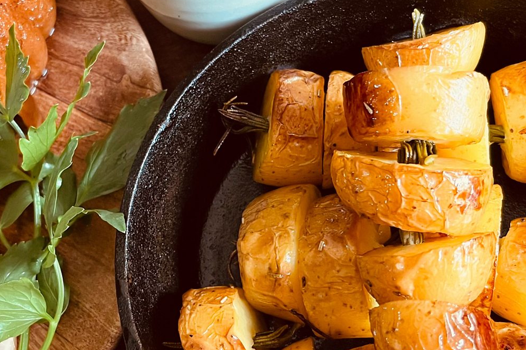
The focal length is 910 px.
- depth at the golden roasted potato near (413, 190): 10.0 in
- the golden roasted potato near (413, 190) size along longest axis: 1.7 in
